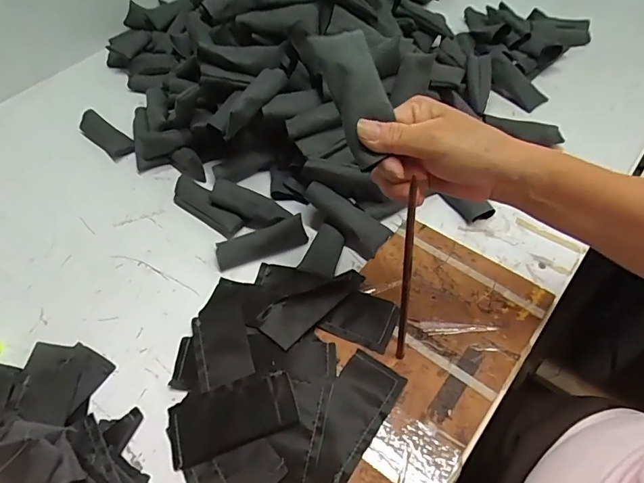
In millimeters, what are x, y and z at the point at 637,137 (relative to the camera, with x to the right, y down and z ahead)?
(463, -152, 669)

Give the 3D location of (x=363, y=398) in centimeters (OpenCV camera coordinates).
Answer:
(3.7, 14.1, 40.9)

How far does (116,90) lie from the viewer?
753 mm

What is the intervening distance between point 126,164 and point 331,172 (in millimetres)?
322

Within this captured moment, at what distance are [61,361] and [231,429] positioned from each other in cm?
19.4

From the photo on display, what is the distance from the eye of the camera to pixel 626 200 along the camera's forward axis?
12.52 inches

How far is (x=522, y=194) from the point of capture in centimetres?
32.8

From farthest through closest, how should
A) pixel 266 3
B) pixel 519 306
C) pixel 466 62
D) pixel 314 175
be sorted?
1. pixel 466 62
2. pixel 266 3
3. pixel 314 175
4. pixel 519 306

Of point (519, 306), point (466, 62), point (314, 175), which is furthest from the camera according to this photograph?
point (466, 62)

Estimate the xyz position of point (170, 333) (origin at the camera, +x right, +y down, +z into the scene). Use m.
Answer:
(-0.159, 0.097, 0.478)

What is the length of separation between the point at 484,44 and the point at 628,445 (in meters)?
0.558

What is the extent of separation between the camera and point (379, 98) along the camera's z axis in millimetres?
324

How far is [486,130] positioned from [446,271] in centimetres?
21.3

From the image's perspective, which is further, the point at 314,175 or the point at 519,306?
the point at 314,175

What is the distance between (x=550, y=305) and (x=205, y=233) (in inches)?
15.48

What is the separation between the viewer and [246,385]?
16.35 inches

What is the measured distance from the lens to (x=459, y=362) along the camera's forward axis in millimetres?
429

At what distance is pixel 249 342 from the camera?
44.6cm

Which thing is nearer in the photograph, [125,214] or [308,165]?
[308,165]

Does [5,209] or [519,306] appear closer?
[519,306]

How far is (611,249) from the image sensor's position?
0.344m

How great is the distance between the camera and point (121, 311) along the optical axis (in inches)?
19.63

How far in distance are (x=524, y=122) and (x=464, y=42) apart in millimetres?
172
